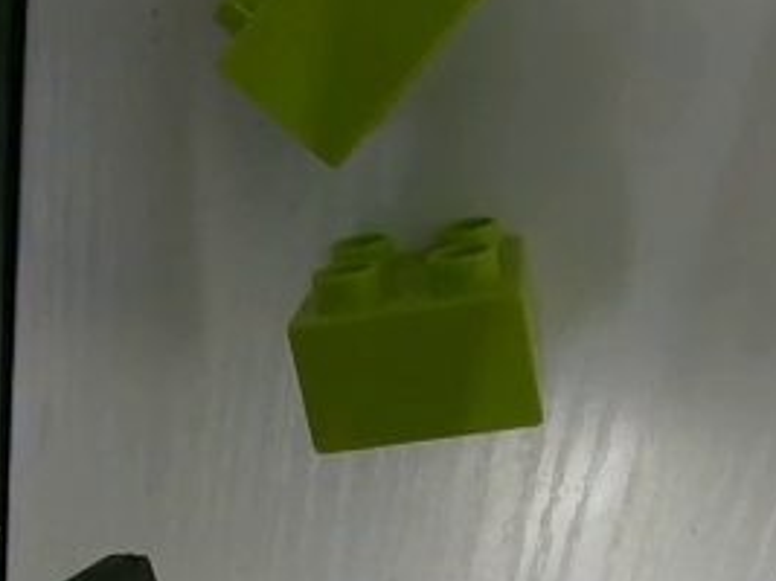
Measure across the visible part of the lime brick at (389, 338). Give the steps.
True size ≈ 3.1 cm
Opposite edges: (294, 352), (530, 318)
Apparent size = √((530 - 294)² + (352 - 318)²) = 238 px
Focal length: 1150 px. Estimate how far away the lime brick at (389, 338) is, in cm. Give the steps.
Distance = focal length × true size / apparent size = 1150 × 3.1 / 238 = 15.0 cm
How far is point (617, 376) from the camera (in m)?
0.183
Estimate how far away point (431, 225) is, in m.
0.175
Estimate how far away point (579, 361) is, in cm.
18.3
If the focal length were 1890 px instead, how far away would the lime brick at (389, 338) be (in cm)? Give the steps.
Distance = focal length × true size / apparent size = 1890 × 3.1 / 238 = 24.6 cm
